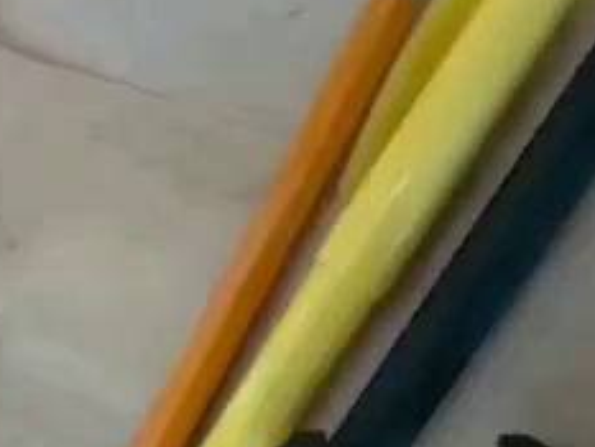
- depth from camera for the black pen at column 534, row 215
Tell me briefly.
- 114mm.
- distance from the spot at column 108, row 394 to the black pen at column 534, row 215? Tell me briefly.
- They're about 72mm apart.
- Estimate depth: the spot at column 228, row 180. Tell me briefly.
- Somewhere near 135mm.
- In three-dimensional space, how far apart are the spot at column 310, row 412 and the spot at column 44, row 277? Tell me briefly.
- approx 53mm
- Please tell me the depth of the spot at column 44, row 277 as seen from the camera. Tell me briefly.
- The depth is 143mm.
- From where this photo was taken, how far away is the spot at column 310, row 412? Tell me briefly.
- About 121mm from the camera.
